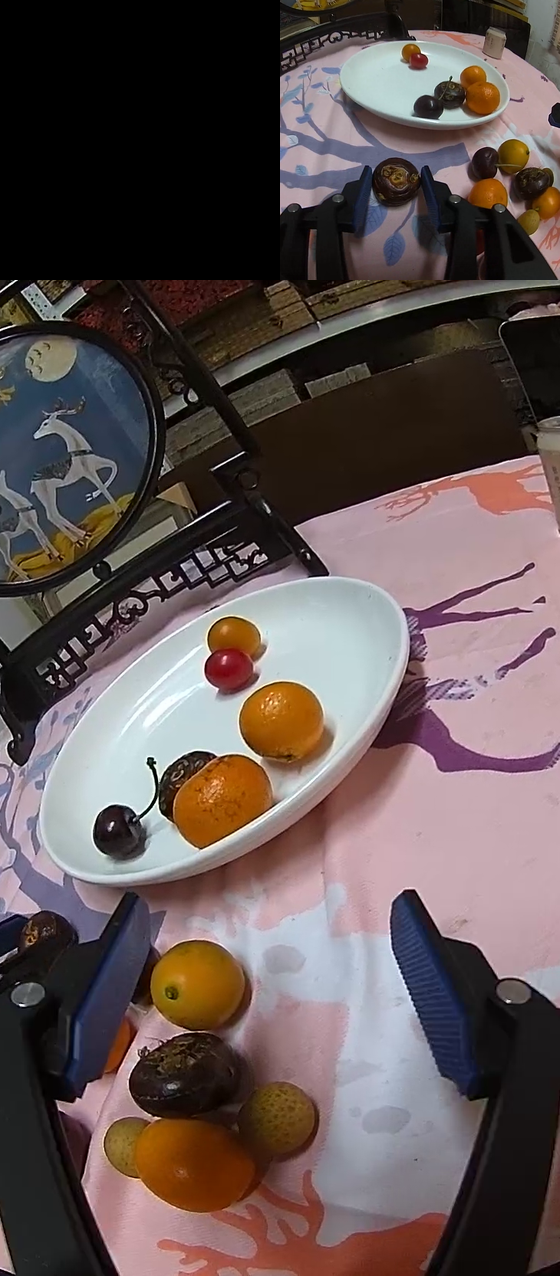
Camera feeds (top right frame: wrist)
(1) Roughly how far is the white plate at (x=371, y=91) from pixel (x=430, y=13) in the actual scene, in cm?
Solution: 105.9 cm.
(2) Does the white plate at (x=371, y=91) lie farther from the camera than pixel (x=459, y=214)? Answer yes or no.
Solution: Yes.
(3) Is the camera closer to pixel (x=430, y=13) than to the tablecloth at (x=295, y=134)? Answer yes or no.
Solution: No.
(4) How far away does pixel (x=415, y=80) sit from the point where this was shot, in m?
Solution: 0.233 m.
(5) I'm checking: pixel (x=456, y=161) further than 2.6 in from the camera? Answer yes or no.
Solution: Yes.
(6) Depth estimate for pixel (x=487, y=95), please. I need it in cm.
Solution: 16.3 cm.
